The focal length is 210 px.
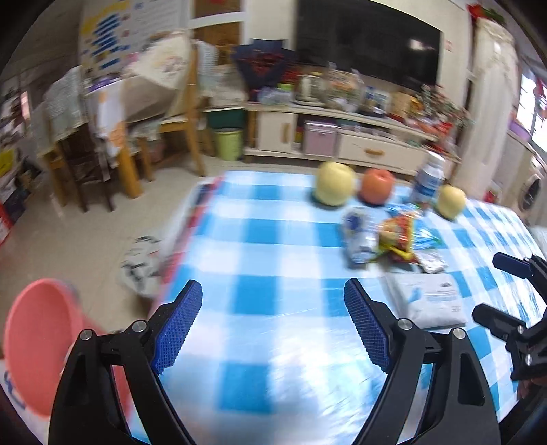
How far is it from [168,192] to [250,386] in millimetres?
1303

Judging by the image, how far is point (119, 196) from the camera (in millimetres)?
1182

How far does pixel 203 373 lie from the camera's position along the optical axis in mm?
164

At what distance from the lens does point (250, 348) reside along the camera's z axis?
19.2 cm

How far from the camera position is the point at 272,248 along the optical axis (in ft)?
0.988

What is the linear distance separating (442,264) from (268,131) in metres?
1.308

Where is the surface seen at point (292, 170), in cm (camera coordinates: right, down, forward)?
(12.3, -38.4, 142.1)

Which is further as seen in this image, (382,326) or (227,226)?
(227,226)

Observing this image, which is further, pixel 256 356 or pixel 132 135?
pixel 132 135

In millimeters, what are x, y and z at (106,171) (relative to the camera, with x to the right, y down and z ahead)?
(-1033, -337, 946)

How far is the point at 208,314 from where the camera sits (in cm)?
21.8

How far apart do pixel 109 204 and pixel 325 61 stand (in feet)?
5.844

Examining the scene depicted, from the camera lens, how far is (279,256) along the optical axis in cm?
29.0

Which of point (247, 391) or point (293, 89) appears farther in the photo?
point (293, 89)

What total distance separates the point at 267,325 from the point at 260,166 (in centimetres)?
135.5

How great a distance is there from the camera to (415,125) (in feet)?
3.840

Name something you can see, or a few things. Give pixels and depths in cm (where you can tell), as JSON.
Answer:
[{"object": "pink bin", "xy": [38, 346]}, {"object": "cat-face stool", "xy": [140, 264], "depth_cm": 48.8}, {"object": "clear-blue wrapper", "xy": [359, 236]}]

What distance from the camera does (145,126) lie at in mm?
1034
